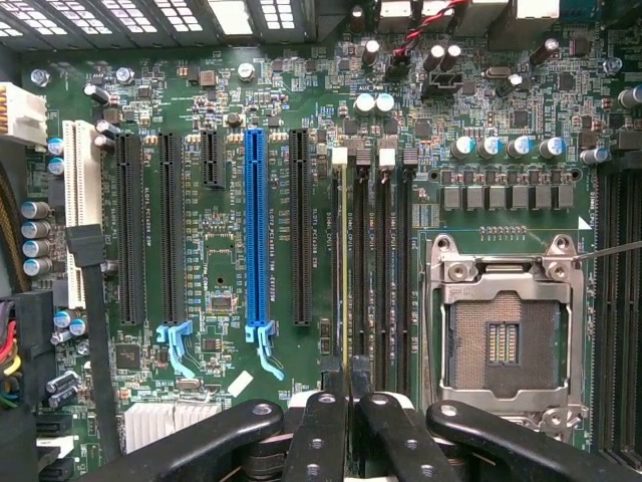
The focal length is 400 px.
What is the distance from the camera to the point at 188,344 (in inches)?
7.69

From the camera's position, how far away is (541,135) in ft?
0.610

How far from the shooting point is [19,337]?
0.172m

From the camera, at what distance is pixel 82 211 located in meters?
0.179

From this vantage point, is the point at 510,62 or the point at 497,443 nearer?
the point at 497,443

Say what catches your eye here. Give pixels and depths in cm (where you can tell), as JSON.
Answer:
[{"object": "processor socket", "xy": [502, 335], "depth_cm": 18.9}, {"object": "green board", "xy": [225, 231], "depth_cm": 19.2}, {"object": "ram", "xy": [344, 280]}]

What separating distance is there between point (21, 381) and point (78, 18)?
160 mm

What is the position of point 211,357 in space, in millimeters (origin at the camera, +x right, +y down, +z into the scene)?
(-54, 55, 195)

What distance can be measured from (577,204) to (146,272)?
21.0 cm

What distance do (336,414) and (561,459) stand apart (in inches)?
1.94

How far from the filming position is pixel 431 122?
187mm

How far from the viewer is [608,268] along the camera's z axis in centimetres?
18.5

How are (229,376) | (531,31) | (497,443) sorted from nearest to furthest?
(497,443), (531,31), (229,376)

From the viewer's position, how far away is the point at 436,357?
0.189 m

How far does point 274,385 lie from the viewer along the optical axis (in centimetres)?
19.4

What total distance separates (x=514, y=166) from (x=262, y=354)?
0.147 m

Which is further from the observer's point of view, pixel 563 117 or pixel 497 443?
pixel 563 117

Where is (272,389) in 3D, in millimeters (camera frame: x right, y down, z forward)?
(-23, 71, 195)
